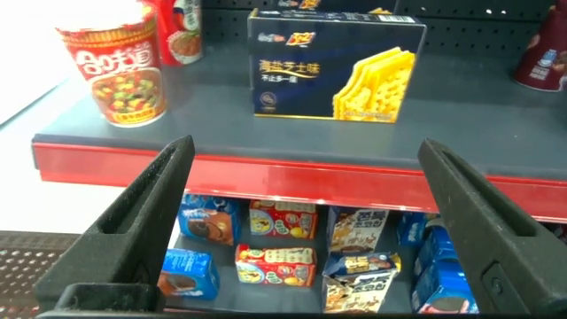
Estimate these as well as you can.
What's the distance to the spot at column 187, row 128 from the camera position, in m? 0.284 meters
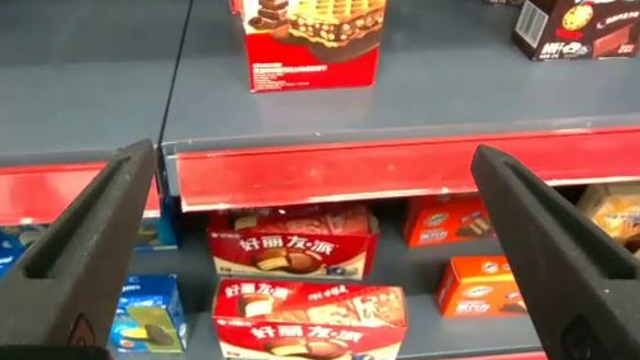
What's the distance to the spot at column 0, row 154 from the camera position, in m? 0.254 meters
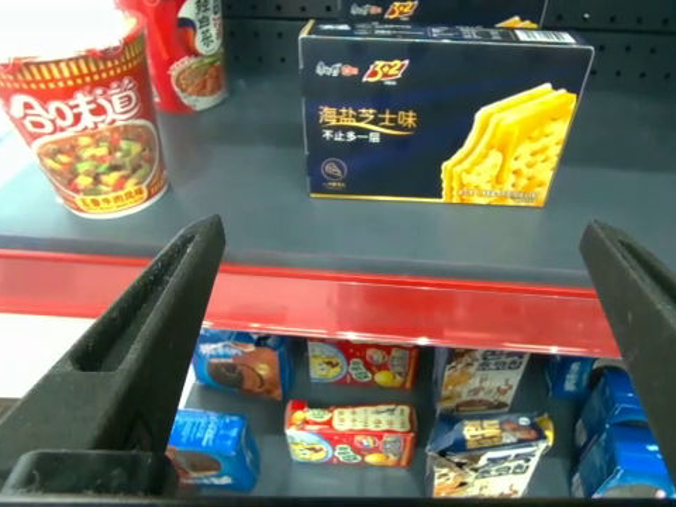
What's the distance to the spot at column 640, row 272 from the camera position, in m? 0.104 meters
